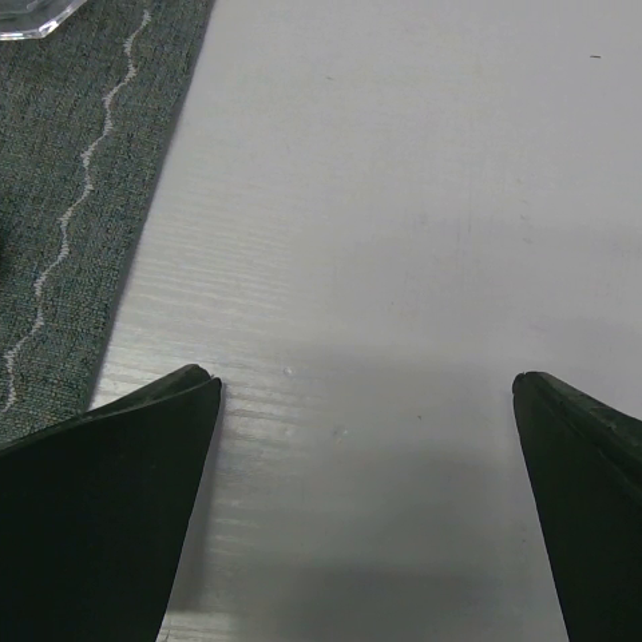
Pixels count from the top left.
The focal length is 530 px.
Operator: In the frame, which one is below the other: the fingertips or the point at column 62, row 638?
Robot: The point at column 62, row 638
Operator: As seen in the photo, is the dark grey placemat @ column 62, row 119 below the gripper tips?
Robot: No
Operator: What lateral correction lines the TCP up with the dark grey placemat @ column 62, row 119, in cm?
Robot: Left by 9.9 cm
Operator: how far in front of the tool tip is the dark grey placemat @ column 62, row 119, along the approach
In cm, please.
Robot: 7.6 cm
